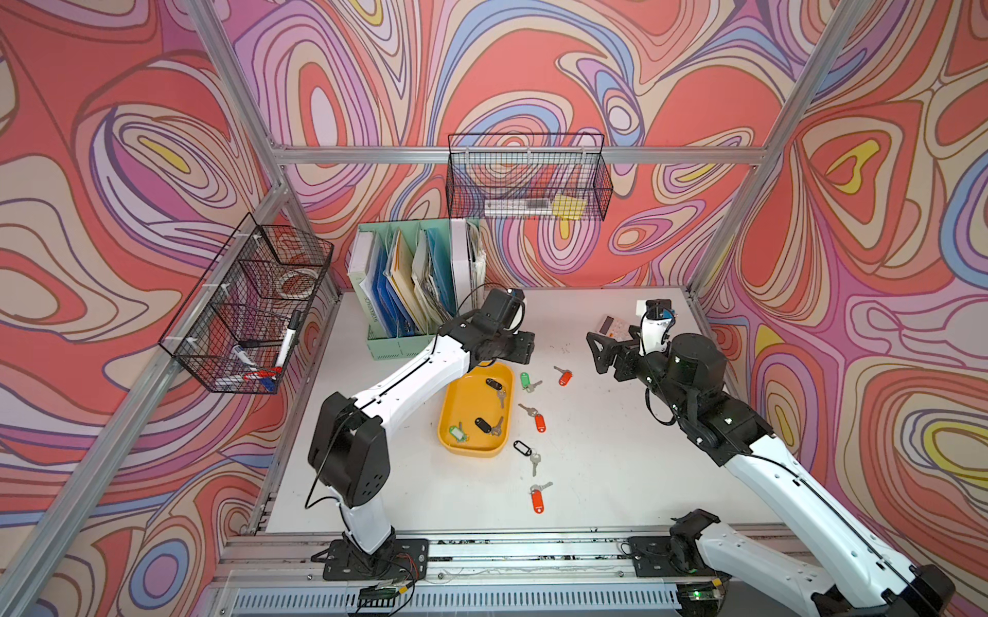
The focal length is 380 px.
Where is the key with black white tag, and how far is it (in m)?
(518, 445), 0.902 m
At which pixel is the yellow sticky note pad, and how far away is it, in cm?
(564, 205), 93.1 cm
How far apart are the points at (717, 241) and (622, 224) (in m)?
0.287
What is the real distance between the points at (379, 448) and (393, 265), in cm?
56.3
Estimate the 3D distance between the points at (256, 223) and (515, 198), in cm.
62.5
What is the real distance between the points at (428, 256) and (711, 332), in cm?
89.1
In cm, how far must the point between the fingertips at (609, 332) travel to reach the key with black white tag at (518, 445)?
36.7
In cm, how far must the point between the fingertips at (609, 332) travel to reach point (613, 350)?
10.1
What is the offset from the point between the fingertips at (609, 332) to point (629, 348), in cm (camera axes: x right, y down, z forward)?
0.1, 2.5, -10.4
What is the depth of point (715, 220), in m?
1.080
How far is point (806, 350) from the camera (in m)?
0.812
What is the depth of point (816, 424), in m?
0.791
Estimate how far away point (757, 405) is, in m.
0.978
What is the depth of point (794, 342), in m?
0.845
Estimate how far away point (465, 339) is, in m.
0.594
